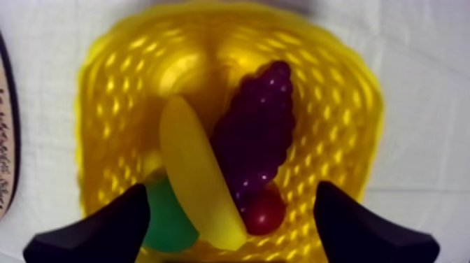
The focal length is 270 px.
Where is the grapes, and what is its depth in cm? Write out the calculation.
Location: (259, 133)
Opposite edges: (227, 111), (288, 147)
Apparent size = √((288 - 227)² + (147 - 111)²) = 71 px
True size ≈ 5.5 cm
Distance = focal length · true size / apparent size = 270 · 5.5 / 71 = 20.9 cm
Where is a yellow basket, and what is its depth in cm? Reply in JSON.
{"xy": [111, 105], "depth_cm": 15.3}
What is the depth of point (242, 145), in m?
0.201
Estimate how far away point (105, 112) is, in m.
0.146
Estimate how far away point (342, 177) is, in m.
0.193
